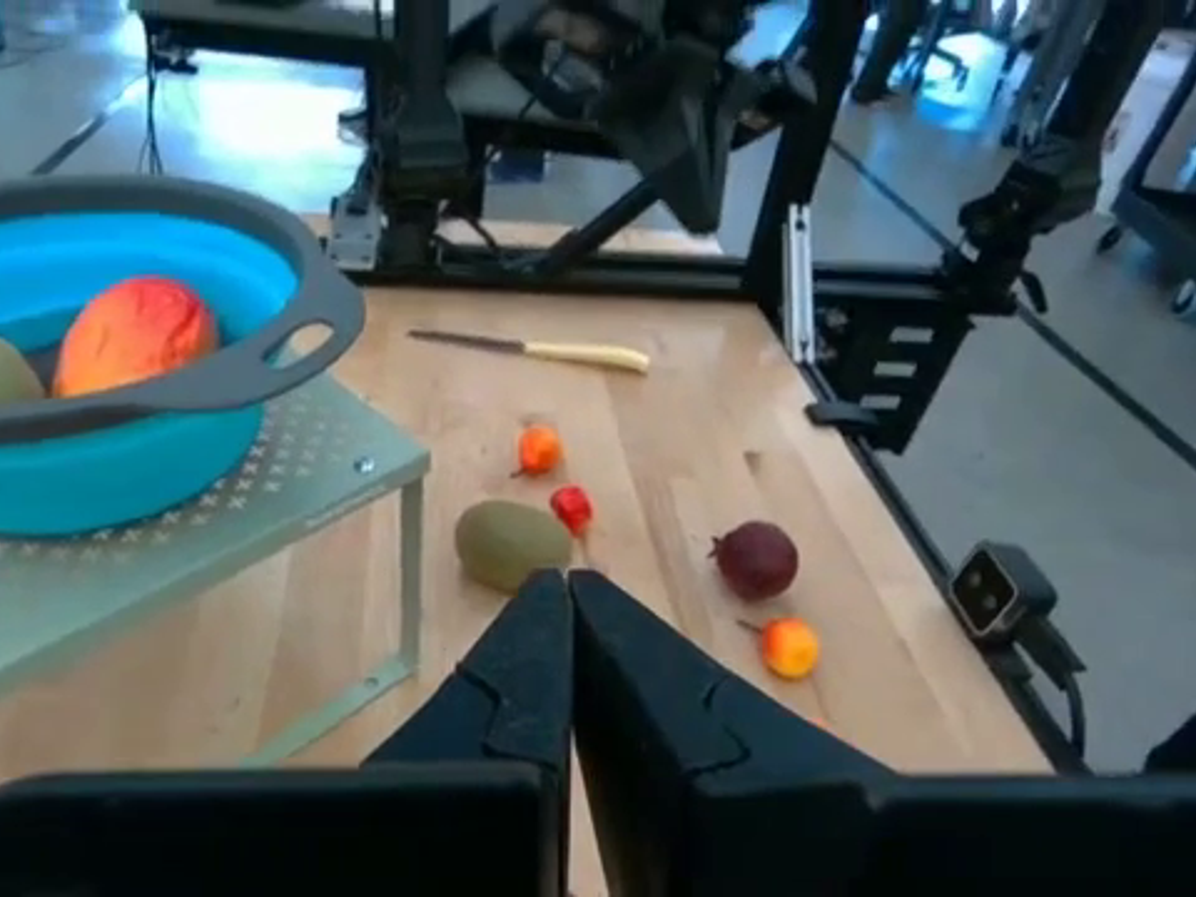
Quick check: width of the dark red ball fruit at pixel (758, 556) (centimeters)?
4.6 centimeters
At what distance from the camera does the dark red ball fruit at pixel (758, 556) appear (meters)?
0.489 meters
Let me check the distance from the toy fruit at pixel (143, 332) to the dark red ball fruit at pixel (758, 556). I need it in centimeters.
36.4 centimeters
